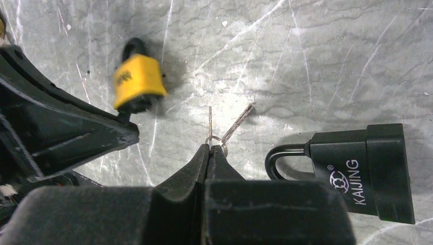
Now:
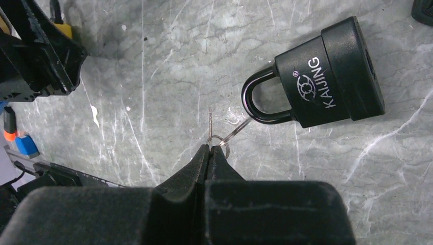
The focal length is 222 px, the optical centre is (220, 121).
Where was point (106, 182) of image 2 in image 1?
[105, 186]
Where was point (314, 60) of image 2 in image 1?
[353, 162]
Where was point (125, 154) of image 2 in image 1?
[130, 171]
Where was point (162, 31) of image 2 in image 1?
[184, 73]
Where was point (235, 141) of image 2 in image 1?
hidden
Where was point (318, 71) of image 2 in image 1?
[355, 173]
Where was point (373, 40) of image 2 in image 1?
[413, 143]
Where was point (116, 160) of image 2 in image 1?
[119, 173]
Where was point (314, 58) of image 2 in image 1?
[354, 161]
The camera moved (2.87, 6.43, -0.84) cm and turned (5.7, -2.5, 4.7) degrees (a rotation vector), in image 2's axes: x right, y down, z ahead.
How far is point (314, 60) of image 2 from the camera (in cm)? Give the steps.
In image 1: (353, 162)
Lens distortion: small
With the camera's turn undone = (353, 162) rotated by (-5.7, 2.5, -4.7) degrees = (374, 175)
Shift in y = 175 - 60 = 115 px
Pixels from centre = 175 - 121 = 54 px
Depth = (focal length · move down - pixels from centre · move ahead) / shift = (222 · 6.43 - 54 · (-0.84)) / 115 = (1427.46 - (-45.36)) / 115 = 1472.82 / 115 = 12.8 cm
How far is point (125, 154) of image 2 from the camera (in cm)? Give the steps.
In image 1: (130, 171)
Lens distortion: small
With the camera's turn undone = (130, 171) rotated by (-5.7, 2.5, -4.7) degrees = (144, 201)
Shift in y = 201 - 154 = 47 px
Pixels from centre = 201 - 121 = 80 px
Depth = (focal length · move down - pixels from centre · move ahead) / shift = (222 · 6.43 - 80 · (-0.84)) / 47 = (1427.46 - (-67.2)) / 47 = 1494.66 / 47 = 31.8 cm
